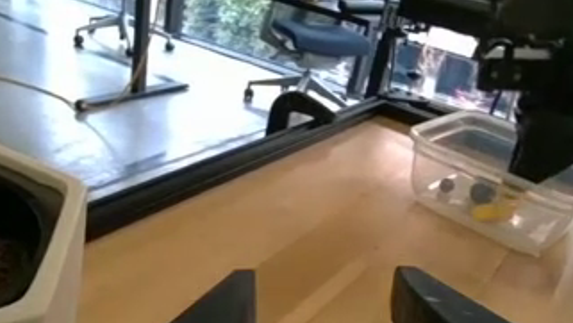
Q: Not the pixel distance, the real one: how far is the spot at (545, 29) from the spot at (370, 202)?
A: 22 cm
Q: Give the depth of the spot at (545, 29) relative to the camera.
A: 45 cm
Q: Which sits further from the lens, the spot at (136, 145) or the spot at (63, 8)?
A: The spot at (63, 8)
Q: If I'm looking through this camera, how far away is the spot at (370, 202)?
A: 57 cm
Q: How far is the spot at (63, 8) to the spot at (259, 116)?
A: 241 cm
Q: How far does the spot at (259, 116) lie from the point of view of this shot?
A: 347 cm
